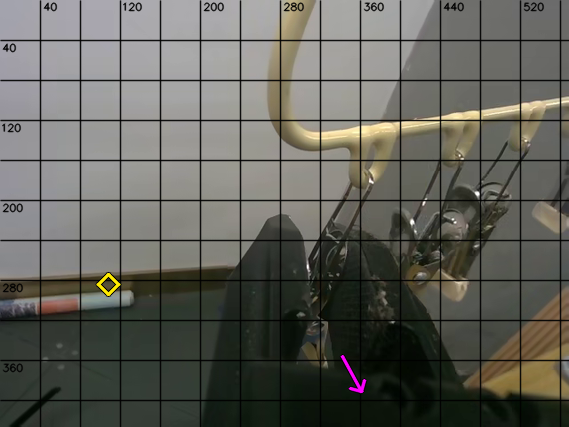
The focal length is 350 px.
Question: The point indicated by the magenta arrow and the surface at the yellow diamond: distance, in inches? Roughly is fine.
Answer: 40 inches

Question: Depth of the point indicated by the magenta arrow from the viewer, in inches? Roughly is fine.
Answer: 2 inches

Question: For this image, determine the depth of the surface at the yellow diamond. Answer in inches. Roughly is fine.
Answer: 37 inches

